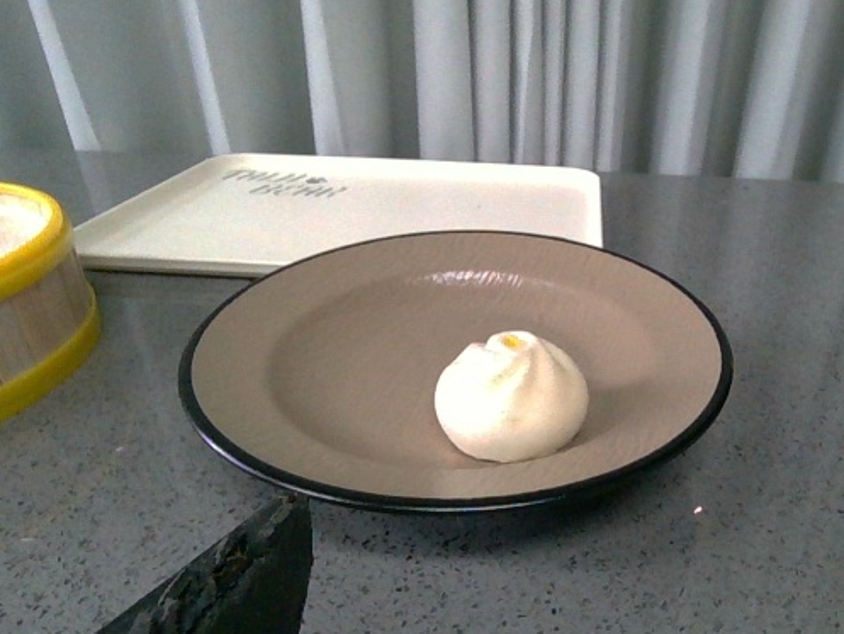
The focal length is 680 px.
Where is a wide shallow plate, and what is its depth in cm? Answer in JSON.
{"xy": [308, 378], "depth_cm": 30.1}
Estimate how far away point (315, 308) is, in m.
0.33
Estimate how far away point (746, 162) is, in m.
0.71
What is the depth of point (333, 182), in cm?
64.4
